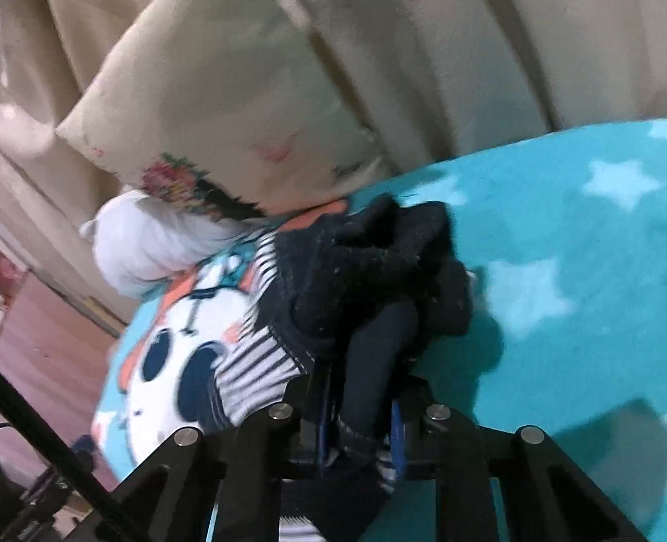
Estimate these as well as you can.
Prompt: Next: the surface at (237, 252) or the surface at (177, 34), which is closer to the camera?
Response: surface at (177, 34)

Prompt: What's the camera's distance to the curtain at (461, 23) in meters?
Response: 0.153

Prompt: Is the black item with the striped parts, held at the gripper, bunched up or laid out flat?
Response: It is bunched up.

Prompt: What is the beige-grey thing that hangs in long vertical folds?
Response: It is a curtain.

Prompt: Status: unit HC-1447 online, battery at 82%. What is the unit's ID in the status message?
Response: The unit's ID is HC-1447.

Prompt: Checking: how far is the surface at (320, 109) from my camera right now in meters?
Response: 0.225

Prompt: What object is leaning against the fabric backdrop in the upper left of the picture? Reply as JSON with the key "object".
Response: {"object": "pillow"}

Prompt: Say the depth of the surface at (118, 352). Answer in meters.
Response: 0.524

